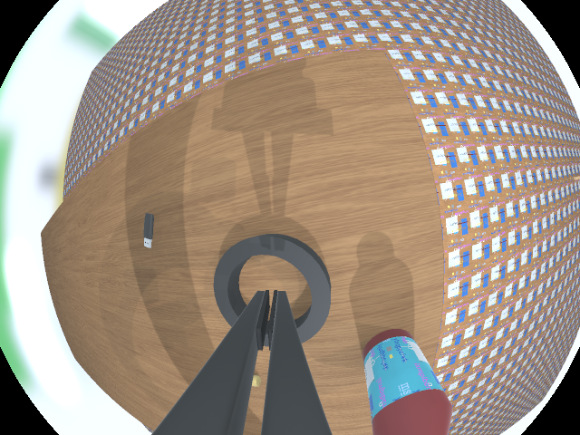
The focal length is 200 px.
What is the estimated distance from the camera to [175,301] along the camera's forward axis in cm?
20.8

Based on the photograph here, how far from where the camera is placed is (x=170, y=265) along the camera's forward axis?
208mm

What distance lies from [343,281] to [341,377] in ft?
0.402

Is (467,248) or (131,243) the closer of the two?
(131,243)

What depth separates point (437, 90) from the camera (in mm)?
832

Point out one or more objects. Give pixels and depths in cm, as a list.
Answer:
- plug [148, 229]: 20.8 cm
- bottle [403, 388]: 8.0 cm

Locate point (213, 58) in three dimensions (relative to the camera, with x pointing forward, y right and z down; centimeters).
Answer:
(116.0, -62.6, -130.1)

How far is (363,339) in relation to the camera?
0.162 metres

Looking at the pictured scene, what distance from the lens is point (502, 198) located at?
742mm

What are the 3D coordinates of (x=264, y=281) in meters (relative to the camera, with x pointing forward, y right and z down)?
(0.183, -0.025, 0.062)

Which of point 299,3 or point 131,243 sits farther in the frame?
point 299,3

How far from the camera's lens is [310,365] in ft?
0.567

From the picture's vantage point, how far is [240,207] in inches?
7.37

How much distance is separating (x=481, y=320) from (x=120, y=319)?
179.7 cm

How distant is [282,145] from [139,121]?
201.0cm

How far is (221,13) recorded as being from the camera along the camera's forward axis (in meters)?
1.178

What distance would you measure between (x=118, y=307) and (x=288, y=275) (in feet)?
1.155

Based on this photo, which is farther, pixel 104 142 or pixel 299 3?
pixel 104 142
